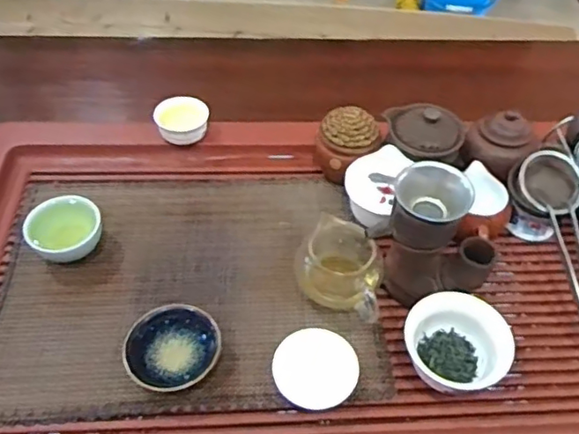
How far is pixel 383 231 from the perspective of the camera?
54.0cm

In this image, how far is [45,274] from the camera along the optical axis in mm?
616

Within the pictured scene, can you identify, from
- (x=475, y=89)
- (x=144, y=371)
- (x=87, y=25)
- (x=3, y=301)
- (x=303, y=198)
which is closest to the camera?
(x=144, y=371)

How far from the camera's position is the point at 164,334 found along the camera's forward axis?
546 mm

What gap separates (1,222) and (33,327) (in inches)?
5.63

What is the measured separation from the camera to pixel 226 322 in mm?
578

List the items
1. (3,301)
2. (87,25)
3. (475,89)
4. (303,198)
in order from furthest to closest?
1. (87,25)
2. (475,89)
3. (303,198)
4. (3,301)

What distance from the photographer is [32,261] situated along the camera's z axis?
2.046 feet

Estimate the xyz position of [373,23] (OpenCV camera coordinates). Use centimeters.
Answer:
(23.4, -53.9, 162.1)

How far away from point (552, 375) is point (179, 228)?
0.417 metres

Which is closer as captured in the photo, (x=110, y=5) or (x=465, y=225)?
(x=465, y=225)

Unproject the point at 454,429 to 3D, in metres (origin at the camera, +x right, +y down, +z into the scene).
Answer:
(0.148, 0.191, 0.518)

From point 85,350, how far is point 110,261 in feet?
0.334

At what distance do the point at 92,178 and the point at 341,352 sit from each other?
0.376 metres

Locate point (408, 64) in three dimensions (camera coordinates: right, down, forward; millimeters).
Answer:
(183, -235, 894)

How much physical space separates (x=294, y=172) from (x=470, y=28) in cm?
112.5

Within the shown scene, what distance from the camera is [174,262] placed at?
0.627 meters

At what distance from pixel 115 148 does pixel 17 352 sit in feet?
0.945

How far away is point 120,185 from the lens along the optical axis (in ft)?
2.318

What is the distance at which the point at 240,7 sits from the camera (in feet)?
5.143

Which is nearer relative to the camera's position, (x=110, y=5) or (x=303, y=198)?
(x=303, y=198)

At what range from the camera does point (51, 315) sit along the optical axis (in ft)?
1.927

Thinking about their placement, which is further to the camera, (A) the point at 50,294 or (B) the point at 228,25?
(B) the point at 228,25
